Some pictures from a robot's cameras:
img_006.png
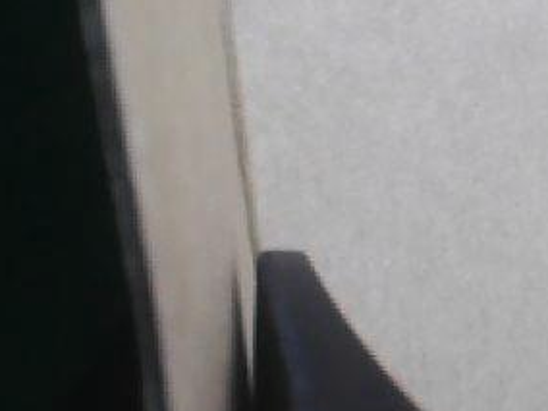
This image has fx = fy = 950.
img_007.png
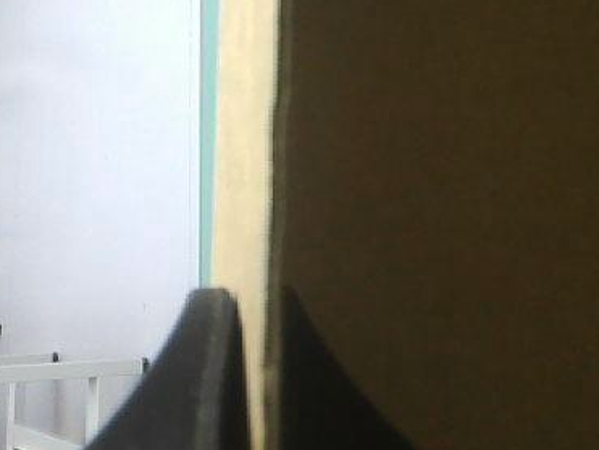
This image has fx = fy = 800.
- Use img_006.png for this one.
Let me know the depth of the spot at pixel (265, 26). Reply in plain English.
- The depth is 16.1 cm.
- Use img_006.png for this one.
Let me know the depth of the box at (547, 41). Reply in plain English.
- It's about 20.4 cm away.
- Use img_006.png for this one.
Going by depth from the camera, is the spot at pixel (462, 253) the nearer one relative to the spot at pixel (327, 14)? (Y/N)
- N.
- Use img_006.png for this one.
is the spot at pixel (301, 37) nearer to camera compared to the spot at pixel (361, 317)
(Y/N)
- Y.
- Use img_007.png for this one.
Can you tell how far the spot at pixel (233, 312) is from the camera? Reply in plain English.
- It's roughly 10.8 cm from the lens.
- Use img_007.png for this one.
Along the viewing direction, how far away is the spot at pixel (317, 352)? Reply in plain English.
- Estimated at 9.7 cm.
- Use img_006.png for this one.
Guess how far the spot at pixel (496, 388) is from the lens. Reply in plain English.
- Roughly 22.4 cm from the viewpoint.
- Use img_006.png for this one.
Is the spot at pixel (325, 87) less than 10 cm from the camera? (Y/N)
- N.
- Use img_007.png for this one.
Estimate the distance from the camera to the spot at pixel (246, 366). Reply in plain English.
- Estimated at 10.6 cm.
